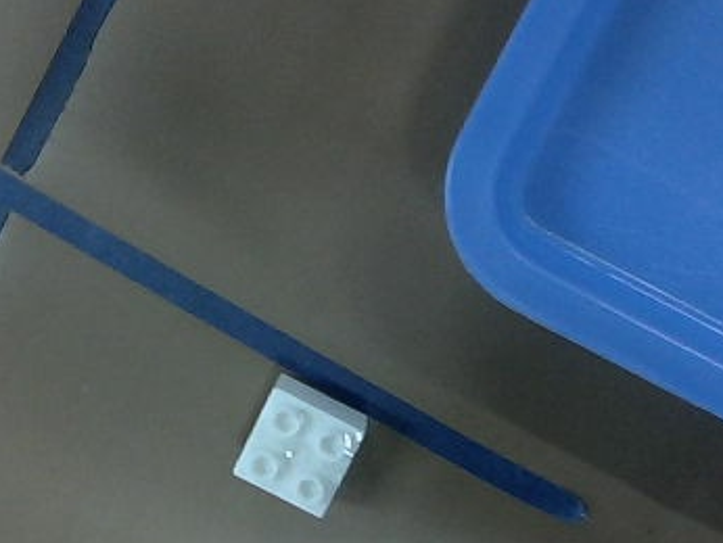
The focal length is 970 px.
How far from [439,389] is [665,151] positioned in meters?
0.10

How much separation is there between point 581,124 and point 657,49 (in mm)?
30

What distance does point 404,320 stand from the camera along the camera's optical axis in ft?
0.97

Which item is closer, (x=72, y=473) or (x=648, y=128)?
(x=648, y=128)

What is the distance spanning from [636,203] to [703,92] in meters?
0.04

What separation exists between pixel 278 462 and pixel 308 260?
65 mm

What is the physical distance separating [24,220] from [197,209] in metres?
0.06

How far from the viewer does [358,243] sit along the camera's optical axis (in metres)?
0.29

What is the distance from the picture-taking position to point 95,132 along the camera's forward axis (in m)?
0.29

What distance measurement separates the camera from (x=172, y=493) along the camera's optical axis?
1.008 ft

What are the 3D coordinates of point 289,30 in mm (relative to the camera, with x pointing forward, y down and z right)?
(290, -72, -21)

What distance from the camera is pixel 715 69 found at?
0.928ft

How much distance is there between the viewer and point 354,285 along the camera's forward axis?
297mm

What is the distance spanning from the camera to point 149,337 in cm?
30.2

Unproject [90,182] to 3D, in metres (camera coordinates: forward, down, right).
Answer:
(0.297, -0.027, -0.083)

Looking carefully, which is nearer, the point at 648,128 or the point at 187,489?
the point at 648,128

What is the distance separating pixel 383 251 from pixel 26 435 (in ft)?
0.42

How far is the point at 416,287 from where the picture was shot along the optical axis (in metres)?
0.30

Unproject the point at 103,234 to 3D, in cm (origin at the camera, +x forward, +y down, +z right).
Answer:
(29.8, -1.1, -8.0)

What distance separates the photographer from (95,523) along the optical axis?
0.31m
